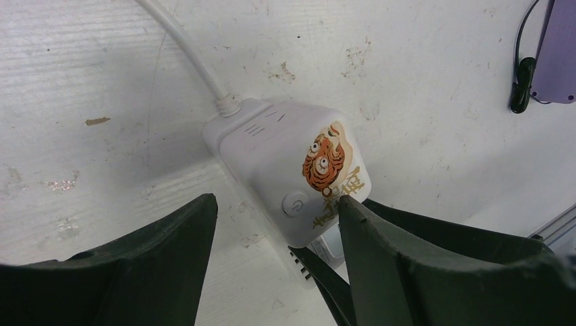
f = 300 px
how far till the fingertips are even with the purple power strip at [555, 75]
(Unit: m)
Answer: 0.228 metres
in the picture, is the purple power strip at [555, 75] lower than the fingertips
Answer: no
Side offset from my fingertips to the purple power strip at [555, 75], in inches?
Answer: 12.8 inches to the right
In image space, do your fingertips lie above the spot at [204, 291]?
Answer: yes
